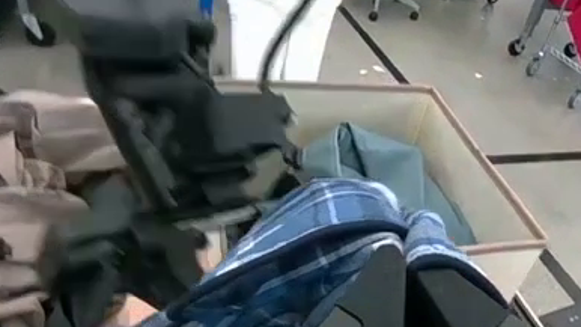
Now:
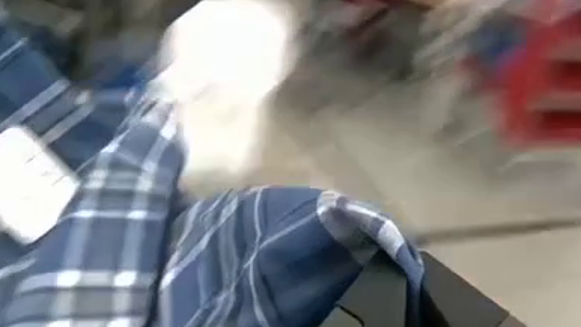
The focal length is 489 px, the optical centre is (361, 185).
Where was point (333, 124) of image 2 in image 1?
[394, 33]
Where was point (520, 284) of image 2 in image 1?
out of view
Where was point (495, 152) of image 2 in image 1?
[565, 70]
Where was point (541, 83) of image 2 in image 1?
out of view
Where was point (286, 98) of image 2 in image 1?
[345, 4]
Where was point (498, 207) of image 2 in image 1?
[568, 129]
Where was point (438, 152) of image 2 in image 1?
[505, 68]
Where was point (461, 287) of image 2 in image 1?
on the gripper
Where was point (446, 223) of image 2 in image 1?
[513, 143]
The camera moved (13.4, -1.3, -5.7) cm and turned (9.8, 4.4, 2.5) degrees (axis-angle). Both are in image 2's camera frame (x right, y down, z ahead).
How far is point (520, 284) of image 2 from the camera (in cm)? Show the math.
Match in image 1: out of view, so can't triangulate
Depth ≈ 226.4 cm
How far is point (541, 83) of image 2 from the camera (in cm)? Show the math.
Match in image 1: out of view, so can't triangulate
Depth ≈ 303.6 cm
